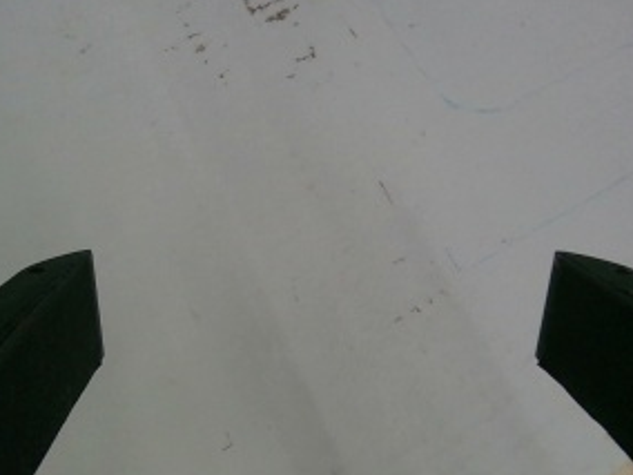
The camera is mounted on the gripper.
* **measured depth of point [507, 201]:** 28.7 cm
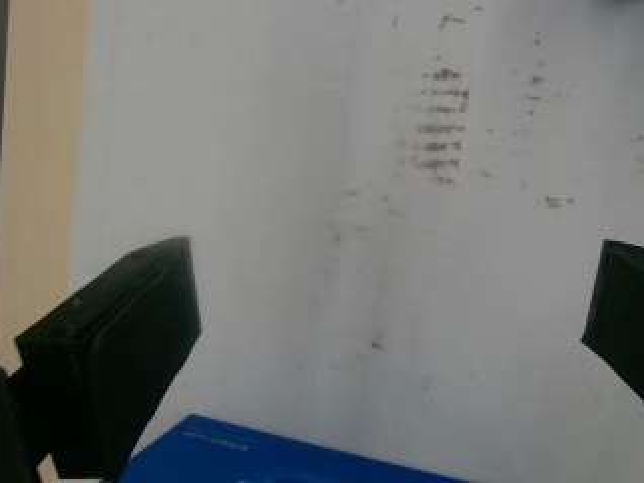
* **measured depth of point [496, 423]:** 27.5 cm
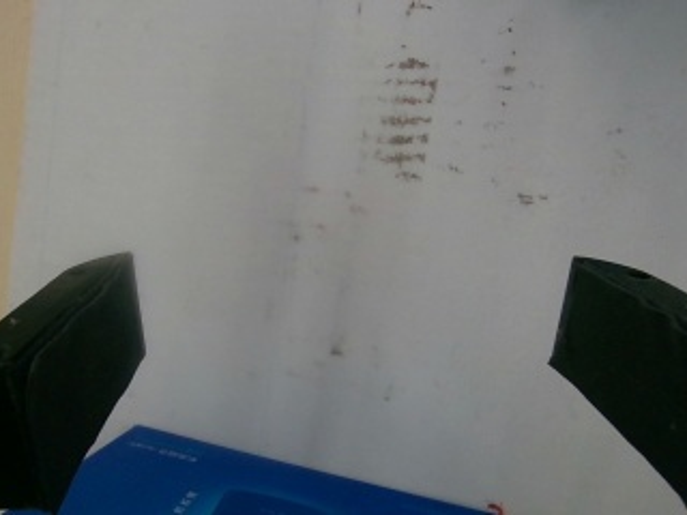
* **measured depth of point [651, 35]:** 26.8 cm
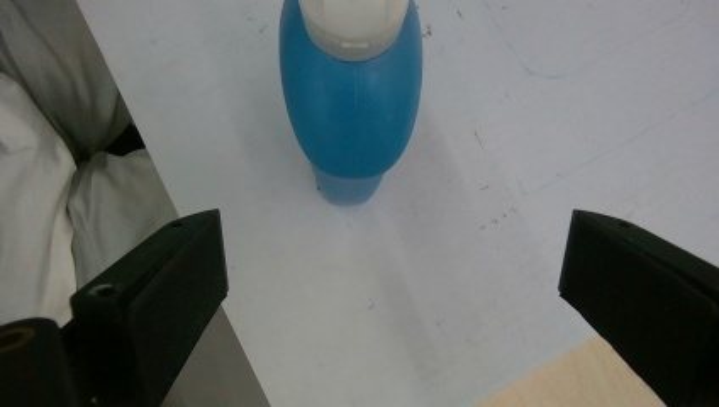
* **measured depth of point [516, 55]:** 30.3 cm
